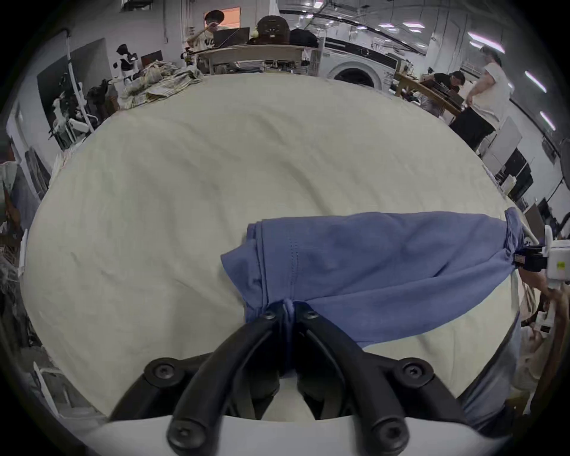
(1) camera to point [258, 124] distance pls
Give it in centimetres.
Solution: 22.4 cm
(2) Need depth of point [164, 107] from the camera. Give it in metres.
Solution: 0.287 m
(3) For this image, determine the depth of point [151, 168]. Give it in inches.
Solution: 6.5 in
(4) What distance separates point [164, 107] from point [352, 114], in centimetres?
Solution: 45.9 cm
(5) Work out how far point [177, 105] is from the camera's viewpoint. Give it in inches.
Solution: 11.4 in
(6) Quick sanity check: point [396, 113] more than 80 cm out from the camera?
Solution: no
